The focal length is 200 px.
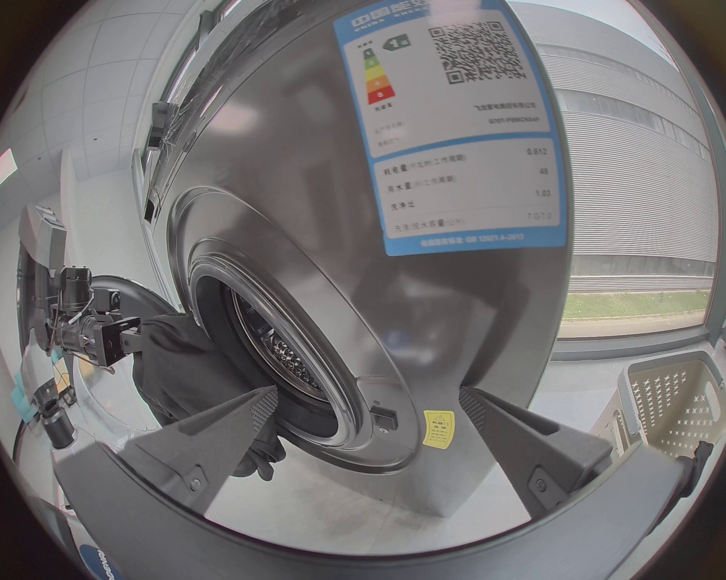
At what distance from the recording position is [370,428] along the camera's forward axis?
161 millimetres

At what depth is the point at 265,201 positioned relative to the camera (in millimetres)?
96

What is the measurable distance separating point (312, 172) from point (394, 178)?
3.7cm

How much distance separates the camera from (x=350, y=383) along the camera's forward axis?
0.144 metres

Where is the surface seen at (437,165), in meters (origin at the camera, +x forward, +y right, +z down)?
(0.056, 0.025, -0.041)

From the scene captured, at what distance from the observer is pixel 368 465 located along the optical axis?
21.6cm

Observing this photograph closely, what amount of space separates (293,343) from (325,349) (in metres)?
0.029

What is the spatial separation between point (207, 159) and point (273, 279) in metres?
0.104

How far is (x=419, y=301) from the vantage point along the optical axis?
8.1cm

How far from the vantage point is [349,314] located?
0.104 metres

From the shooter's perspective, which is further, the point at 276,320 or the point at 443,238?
the point at 276,320

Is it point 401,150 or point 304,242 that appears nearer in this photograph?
point 401,150

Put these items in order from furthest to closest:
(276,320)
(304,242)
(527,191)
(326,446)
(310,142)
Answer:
(326,446) > (276,320) > (304,242) > (310,142) > (527,191)

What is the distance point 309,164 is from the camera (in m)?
0.075

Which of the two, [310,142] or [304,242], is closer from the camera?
[310,142]

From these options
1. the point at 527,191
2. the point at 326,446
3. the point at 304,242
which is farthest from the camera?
the point at 326,446

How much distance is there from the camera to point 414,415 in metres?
0.119

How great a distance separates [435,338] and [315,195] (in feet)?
0.276

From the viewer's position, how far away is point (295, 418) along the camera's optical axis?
30.8 cm

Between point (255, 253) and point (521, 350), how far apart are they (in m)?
0.162

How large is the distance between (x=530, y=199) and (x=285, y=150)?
0.101 metres

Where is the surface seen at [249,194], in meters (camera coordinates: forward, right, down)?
(0.099, -0.067, -0.056)

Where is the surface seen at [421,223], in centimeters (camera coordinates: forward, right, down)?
(6.8, 2.1, -2.4)
